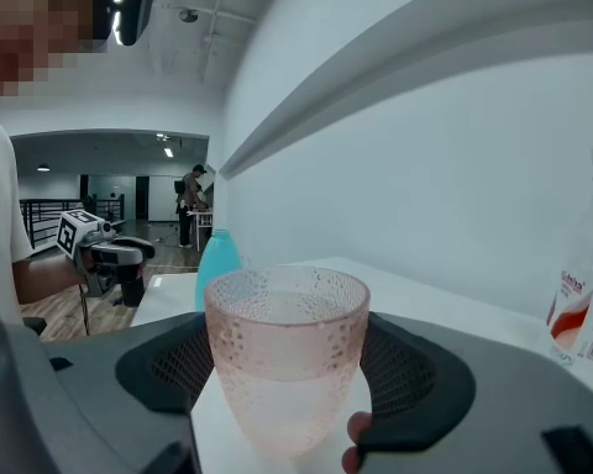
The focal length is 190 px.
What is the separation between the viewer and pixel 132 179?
374.9cm

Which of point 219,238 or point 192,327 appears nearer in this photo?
point 192,327

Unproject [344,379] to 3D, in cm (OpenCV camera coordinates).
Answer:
(2.2, 6.5, 7.4)

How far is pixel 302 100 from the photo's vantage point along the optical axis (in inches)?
32.81

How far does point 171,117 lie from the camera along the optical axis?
2.491 meters

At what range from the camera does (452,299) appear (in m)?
0.346

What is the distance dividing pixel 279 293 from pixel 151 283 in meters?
0.421

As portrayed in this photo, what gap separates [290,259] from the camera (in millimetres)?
1169

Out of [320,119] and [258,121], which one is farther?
[258,121]

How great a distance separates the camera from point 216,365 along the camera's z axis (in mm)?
77

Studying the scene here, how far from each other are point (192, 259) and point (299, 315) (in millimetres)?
3145

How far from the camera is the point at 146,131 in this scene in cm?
236.4

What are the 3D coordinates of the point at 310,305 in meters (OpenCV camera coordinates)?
(0.008, 0.039, 0.104)

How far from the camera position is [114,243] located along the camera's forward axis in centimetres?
27.0

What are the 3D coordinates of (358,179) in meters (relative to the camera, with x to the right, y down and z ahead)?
(0.243, -0.219, 0.688)

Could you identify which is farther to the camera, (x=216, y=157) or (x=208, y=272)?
(x=216, y=157)

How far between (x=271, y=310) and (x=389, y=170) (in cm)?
62.5

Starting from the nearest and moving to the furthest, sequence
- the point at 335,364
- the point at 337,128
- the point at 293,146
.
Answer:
the point at 335,364 → the point at 337,128 → the point at 293,146

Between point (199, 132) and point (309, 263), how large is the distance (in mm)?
3415

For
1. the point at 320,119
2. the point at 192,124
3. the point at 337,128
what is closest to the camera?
the point at 337,128

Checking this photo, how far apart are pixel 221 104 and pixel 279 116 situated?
2.812 m

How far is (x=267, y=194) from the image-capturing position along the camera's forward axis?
1.493 metres

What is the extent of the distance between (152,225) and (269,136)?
4.473m
